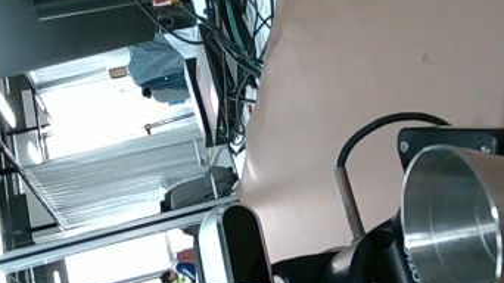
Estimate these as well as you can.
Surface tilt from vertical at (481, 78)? 90°
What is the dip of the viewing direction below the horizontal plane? 11°
